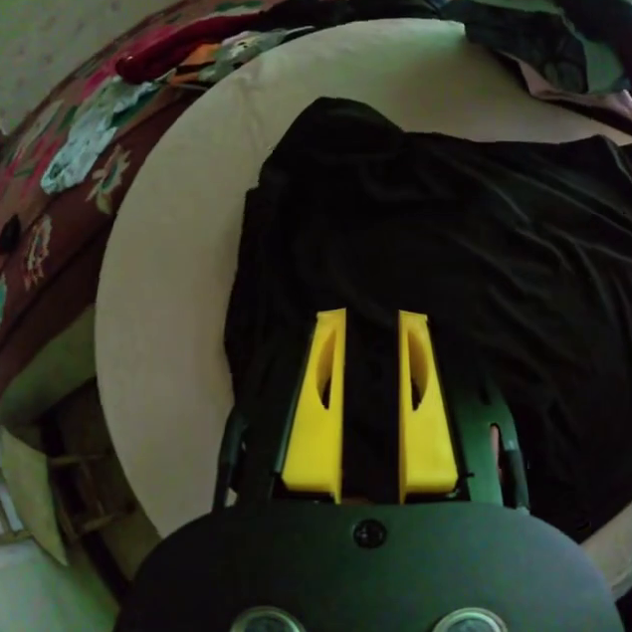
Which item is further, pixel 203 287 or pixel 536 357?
pixel 203 287

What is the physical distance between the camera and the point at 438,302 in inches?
8.65

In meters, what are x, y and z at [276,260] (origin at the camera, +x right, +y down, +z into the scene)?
(-0.035, -0.048, 0.243)

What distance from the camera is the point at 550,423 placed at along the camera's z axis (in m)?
0.174

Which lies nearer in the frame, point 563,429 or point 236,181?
point 563,429

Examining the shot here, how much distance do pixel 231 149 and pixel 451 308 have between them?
313mm

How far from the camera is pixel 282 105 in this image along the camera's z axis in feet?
1.046

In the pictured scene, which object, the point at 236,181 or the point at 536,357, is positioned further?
the point at 236,181

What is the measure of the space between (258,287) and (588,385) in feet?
1.045

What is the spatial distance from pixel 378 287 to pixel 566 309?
0.604 feet

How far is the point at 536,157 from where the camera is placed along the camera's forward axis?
219 mm

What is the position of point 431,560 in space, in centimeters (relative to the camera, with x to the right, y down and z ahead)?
(1.9, 4.6, 3.7)

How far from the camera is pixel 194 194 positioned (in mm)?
302

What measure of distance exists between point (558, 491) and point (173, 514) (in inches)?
14.59

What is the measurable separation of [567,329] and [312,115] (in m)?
0.330

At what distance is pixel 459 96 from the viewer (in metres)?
0.278

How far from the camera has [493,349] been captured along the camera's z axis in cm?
20.1

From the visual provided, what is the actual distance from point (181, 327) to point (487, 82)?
524 millimetres

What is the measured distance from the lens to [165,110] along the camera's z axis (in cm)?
46.0

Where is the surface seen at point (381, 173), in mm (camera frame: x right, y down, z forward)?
(57, -134, 238)

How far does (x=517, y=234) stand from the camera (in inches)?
8.47
